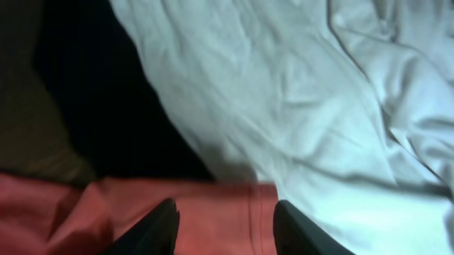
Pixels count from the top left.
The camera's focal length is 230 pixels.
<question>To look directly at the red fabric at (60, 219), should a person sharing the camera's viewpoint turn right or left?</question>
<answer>left</answer>
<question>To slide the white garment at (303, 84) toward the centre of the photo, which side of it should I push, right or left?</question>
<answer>right</answer>
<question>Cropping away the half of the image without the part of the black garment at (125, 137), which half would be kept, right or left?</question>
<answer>left</answer>
